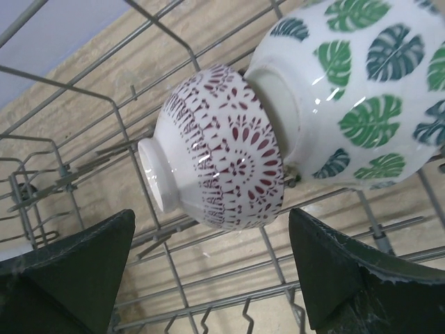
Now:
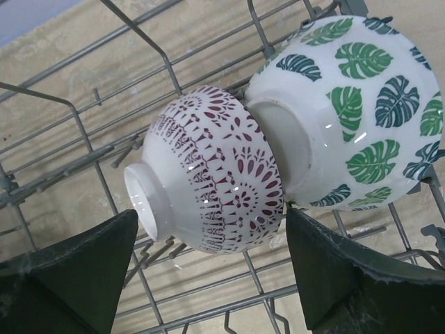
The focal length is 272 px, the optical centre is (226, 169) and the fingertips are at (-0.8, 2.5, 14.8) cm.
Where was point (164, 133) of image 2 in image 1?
[169, 109]
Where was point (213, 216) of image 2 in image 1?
[210, 184]
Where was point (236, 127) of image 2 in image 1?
[232, 97]
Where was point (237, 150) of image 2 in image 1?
[232, 118]
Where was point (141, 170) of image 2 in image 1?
[149, 143]
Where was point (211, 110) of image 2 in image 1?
[211, 83]
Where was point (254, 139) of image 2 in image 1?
[249, 107]
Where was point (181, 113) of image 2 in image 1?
[184, 88]
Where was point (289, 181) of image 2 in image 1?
[287, 151]
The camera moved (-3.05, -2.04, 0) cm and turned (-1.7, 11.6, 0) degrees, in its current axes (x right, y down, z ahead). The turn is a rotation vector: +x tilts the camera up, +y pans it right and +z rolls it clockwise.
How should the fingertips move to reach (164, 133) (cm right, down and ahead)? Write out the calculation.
Same point in image 1: (169, 109)
Lens distortion: small
Corrected for the turn = (169, 109) rotated by (1.7, -11.6, 0) degrees = (107, 96)
Shift in x = 107 - 164 = -57 px
Pixels from centre = 107 - 226 = -119 px
Depth = (focal length * move right - pixels from centre * move ahead) / shift = (272 * (-3.05) - (-119) * 0) / (-57) = (-829.6 - 0) / (-57) = -829.6 / (-57) = 14.6 cm
Right of the camera = (x - centre x) * depth / focal length = (164 - 226) * 14.6 / 272 = -3.3 cm
Down from the camera = (y - centre y) * depth / focal length = (133 - 169) * 14.6 / 272 = -1.9 cm
From the fingertips = (right, down, depth) - fingertips = (-3.3, -1.9, 14.6) - (-0.8, 2.5, 14.8) = (-2.5, -4.4, -0.2) cm
If I closed now, would that point be between the fingertips? no
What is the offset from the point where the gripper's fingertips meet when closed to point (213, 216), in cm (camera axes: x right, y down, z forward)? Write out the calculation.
Same point in image 1: (210, 184)
Lens distortion: small
Corrected for the turn = (210, 184) rotated by (1.7, -11.6, 0) degrees = (153, 176)
Shift in x = 153 - 213 = -60 px
Pixels from centre = 153 - 226 = -73 px
Depth = (focal length * move right - pixels from centre * move ahead) / shift = (272 * (-3.05) - (-73) * 0) / (-60) = (-829.6 - 0) / (-60) = -829.6 / (-60) = 13.8 cm
Right of the camera = (x - centre x) * depth / focal length = (213 - 226) * 13.8 / 272 = -0.7 cm
Down from the camera = (y - centre y) * depth / focal length = (216 - 169) * 13.8 / 272 = 2.4 cm
From the fingertips = (right, down, depth) - fingertips = (-0.7, 2.4, 13.8) - (-0.8, 2.5, 14.8) = (0.1, -0.1, -1.0) cm
If I closed now, would that point be between the fingertips? yes
